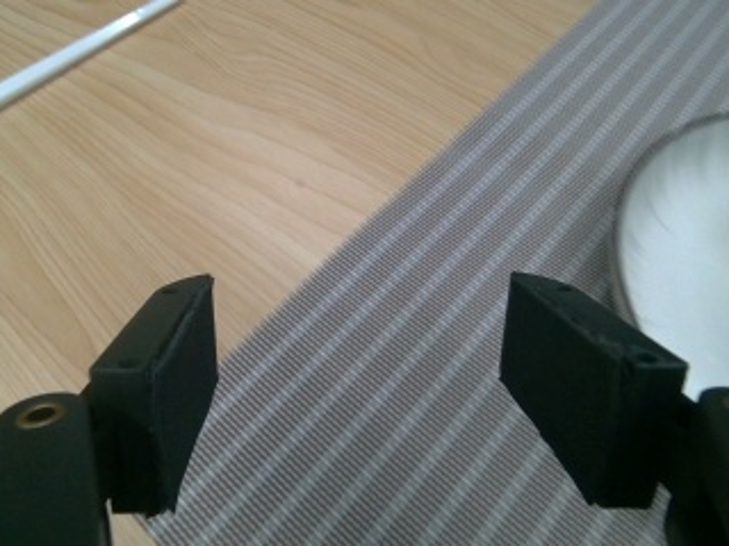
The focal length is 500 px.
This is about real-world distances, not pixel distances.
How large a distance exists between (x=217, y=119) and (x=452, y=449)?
0.589 feet

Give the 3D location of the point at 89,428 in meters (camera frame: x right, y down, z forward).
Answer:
(-0.034, 0.019, 0.057)

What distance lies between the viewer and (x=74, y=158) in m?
0.21

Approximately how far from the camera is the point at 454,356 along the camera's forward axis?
185 mm

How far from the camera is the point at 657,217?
210mm

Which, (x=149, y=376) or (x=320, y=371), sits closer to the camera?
(x=149, y=376)

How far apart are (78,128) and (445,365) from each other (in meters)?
0.20

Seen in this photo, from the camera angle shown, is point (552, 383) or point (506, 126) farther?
point (506, 126)

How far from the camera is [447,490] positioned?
0.16 m

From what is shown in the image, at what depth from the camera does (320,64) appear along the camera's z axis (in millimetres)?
260

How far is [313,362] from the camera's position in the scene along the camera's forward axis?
178 mm

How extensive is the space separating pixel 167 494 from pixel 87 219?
0.17m

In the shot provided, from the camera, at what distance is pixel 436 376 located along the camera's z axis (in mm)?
180

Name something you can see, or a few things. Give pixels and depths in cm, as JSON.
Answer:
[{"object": "placemat", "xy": [406, 342], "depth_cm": 18.6}, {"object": "plate", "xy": [725, 228], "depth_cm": 21.6}]

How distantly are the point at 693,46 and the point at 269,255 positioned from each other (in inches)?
10.45

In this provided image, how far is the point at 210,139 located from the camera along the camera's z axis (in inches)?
8.95

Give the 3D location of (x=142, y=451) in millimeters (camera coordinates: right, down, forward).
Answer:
(-30, 25, 65)

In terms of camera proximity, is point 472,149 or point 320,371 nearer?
point 320,371
